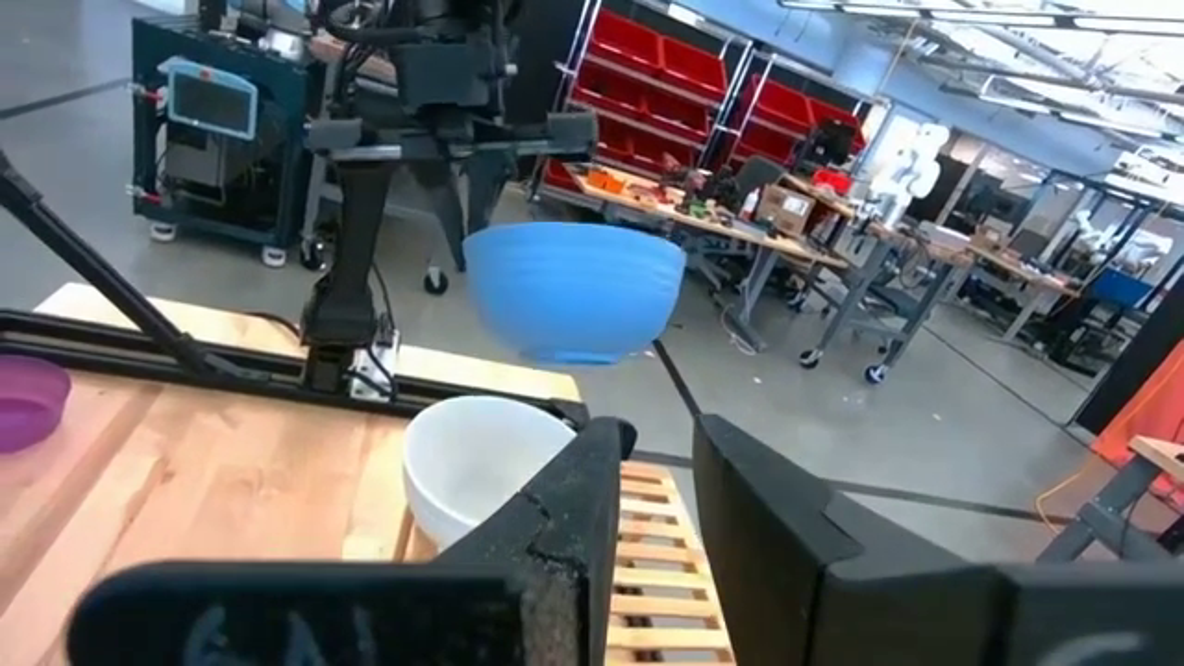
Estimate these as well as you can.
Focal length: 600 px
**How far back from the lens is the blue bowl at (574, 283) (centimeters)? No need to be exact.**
34 cm.

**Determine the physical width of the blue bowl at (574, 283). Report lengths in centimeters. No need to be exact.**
8 cm.

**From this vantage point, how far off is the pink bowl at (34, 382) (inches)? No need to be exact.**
25 in.

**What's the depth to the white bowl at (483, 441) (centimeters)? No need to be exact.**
49 cm.

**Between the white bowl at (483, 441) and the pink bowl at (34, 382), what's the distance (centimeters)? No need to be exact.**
54 cm.

